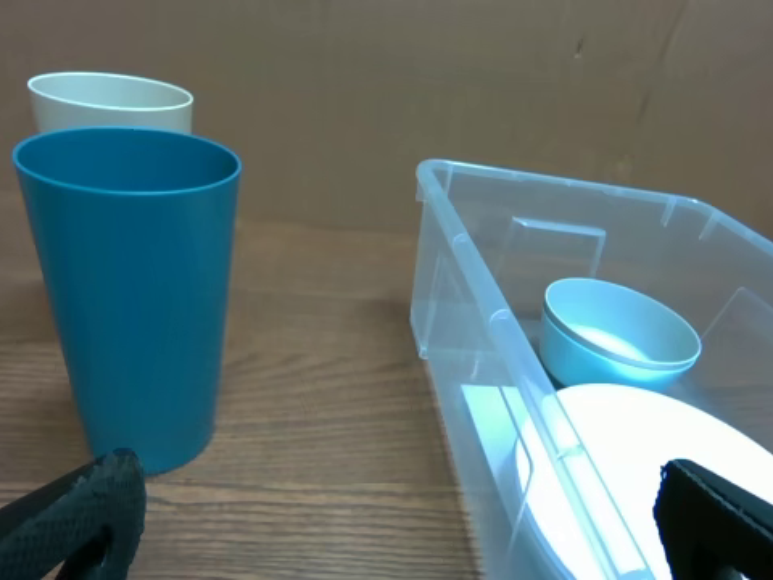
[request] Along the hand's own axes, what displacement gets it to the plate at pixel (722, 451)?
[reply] right: 0.206 meters, then down: 0.169 meters, then forward: 0.186 meters
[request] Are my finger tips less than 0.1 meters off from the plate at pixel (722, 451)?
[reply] no
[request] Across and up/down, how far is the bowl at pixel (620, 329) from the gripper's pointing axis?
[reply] right: 0.188 meters, then down: 0.159 meters
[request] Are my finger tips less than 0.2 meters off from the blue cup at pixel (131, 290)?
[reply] yes
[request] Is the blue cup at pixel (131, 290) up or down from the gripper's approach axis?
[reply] down
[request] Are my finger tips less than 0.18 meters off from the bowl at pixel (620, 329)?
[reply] no
